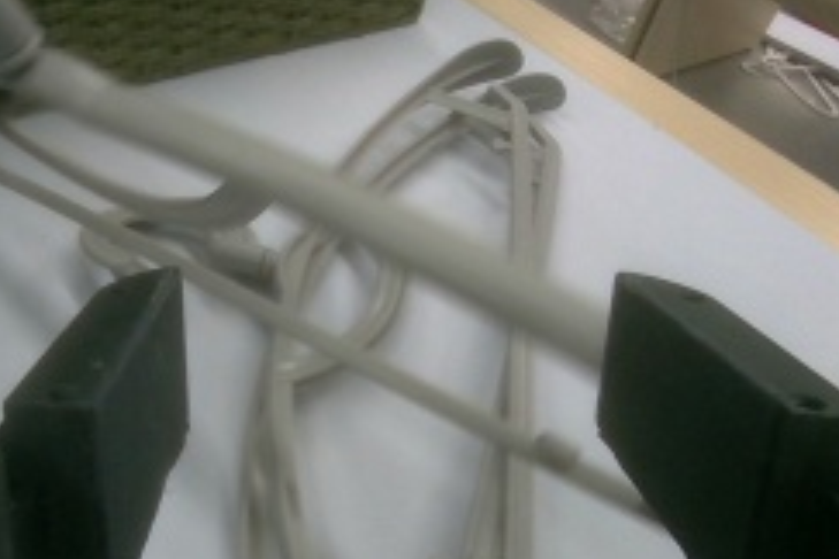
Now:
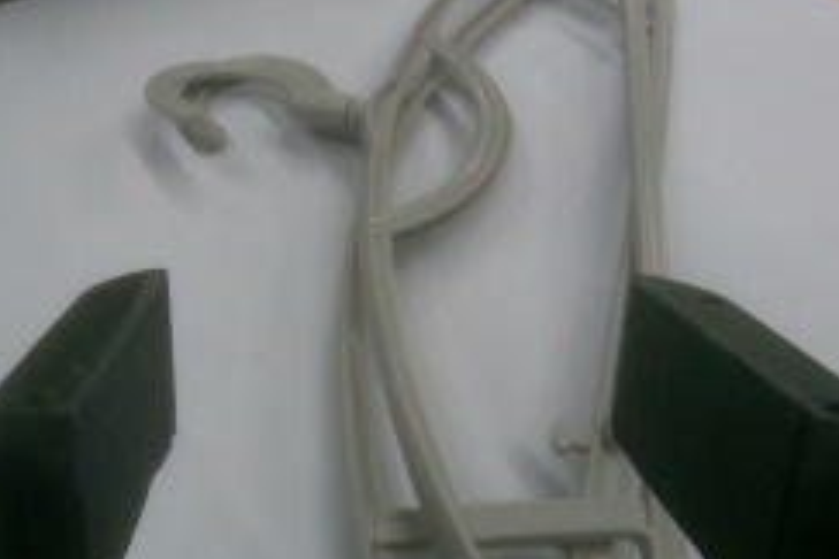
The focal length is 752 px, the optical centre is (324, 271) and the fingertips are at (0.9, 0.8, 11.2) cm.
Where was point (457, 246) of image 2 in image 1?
[354, 390]
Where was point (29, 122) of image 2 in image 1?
out of view
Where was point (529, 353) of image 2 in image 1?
[411, 493]
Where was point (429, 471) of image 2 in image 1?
out of view
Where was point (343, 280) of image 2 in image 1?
[247, 426]
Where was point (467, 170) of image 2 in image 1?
[369, 316]
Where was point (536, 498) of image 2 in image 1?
out of view
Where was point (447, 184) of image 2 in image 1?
[349, 331]
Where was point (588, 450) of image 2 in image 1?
out of view
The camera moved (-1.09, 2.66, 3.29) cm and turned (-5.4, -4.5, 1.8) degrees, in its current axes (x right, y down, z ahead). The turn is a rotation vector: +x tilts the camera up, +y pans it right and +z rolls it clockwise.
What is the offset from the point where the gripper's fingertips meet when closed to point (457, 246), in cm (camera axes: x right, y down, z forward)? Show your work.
Same point in image 1: (354, 390)
Lens distortion: small
Without the rotation = (354, 390) rotated by (5.4, 4.5, -1.8) degrees = (415, 317)
Parallax in y = 317 - 246 = 71 px
Pixels from centre = 317 - 271 = 46 px
Depth = (focal length * move down - pixels from centre * move ahead) / parallax = (752 * 2.66 - 46 * 3.29) / 71 = (2000.32 - 151.34) / 71 = 1848.98 / 71 = 26.0 cm
Right of the camera = (x - centre x) * depth / focal length = (457 - 324) * 26.0 / 752 = 4.6 cm
Down from the camera = (y - centre y) * depth / focal length = (246 - 271) * 26.0 / 752 = -0.9 cm
Offset = (right, down, depth) - fingertips = (4.6, -0.9, 26.0) - (0.9, 0.8, 11.2) = (3.7, -1.7, 14.8) cm
Between the fingers? no
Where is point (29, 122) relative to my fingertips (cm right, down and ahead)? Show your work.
Same point in image 1: out of view, so can't triangulate
Estimated depth ≈ 29.9 cm
Right of the camera = (x - centre x) * depth / focal length = (29 - 324) * 29.9 / 752 = -11.7 cm
Down from the camera = (y - centre y) * depth / focal length = (122 - 271) * 29.9 / 752 = -5.9 cm
Offset = (right, down, depth) - fingertips = (-11.7, -5.9, 29.9) - (0.9, 0.8, 11.2) = (-12.6, -6.7, 18.7) cm
Between the fingers? no
